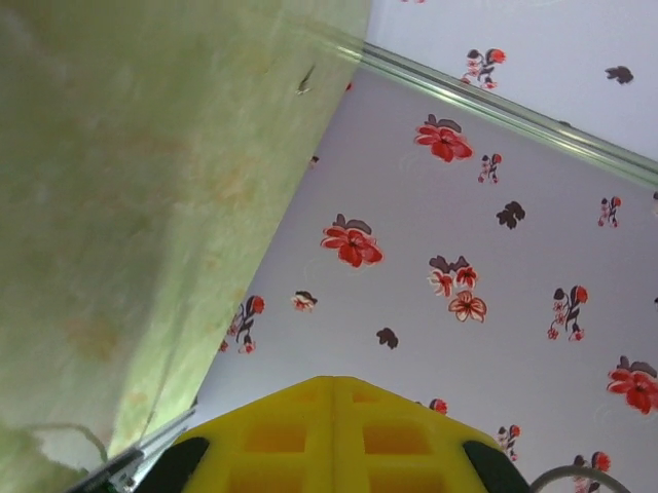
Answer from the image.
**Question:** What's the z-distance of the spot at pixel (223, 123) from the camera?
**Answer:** around 322 mm

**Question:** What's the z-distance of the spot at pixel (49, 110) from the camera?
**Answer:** around 163 mm

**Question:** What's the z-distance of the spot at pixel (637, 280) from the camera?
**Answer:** around 760 mm

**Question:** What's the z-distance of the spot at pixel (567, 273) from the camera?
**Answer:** around 760 mm

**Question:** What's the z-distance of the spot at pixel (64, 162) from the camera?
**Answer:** around 181 mm

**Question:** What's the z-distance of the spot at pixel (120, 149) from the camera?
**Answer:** around 216 mm

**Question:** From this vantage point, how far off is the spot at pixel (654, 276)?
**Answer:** around 762 mm

